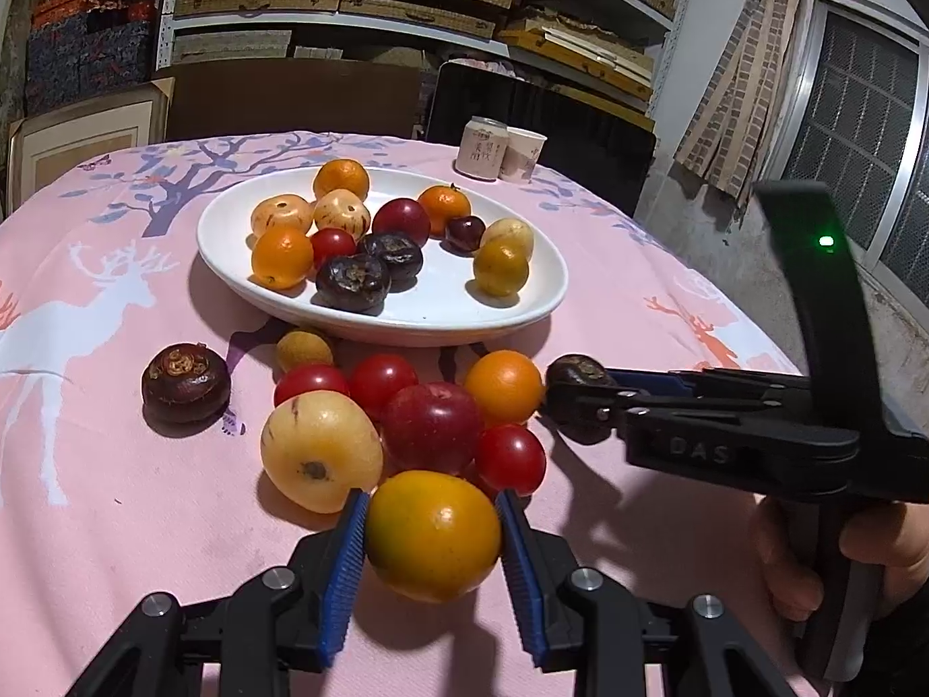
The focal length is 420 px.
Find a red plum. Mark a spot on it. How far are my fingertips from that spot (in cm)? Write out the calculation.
Where the fingertips would meet: at (430, 507), depth ~ 13.1 cm
Red plum: at (432, 427), depth ~ 14.5 cm
Forward = object depth - fingertip depth = 14.5 - 13.1 = 1.4 cm
Right of the fingertips ~ 0.1 cm
Down from the fingertips ~ -2.5 cm
Total distance = sqrt(forward**2 + right**2 + down**2) = sqrt(1.4**2 + 0.1**2 + (-2.5)**2) = 2.9 cm
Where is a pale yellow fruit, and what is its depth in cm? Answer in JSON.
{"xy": [321, 451], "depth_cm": 12.8}
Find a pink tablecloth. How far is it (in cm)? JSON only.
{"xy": [101, 528], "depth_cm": 11.0}
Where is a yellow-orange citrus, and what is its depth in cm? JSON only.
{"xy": [434, 543], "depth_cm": 10.0}
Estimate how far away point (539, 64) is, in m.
1.13
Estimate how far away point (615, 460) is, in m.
0.20
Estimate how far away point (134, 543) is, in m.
0.11
